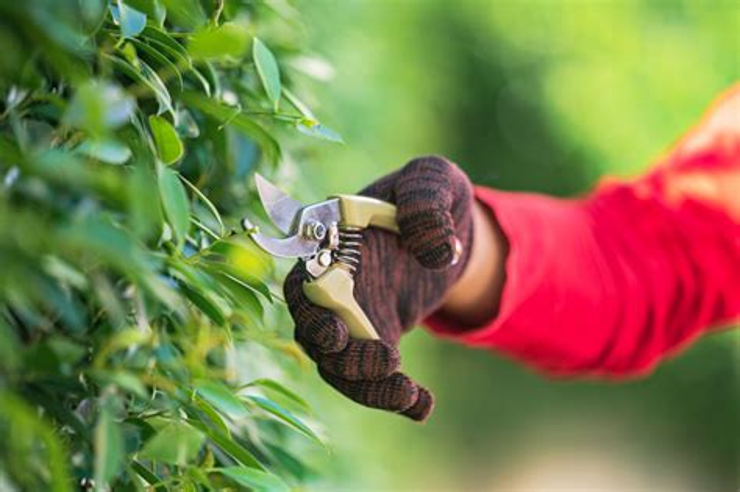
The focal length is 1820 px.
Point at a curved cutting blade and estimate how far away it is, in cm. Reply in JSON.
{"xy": [281, 244], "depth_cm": 97.4}
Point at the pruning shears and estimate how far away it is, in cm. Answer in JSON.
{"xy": [325, 246], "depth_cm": 101.2}
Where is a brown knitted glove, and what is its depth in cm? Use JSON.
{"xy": [394, 285], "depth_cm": 111.7}
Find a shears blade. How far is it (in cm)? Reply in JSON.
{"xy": [278, 205], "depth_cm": 98.8}
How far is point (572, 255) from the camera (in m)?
1.403
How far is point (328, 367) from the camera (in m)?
1.005
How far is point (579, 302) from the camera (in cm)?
139.8
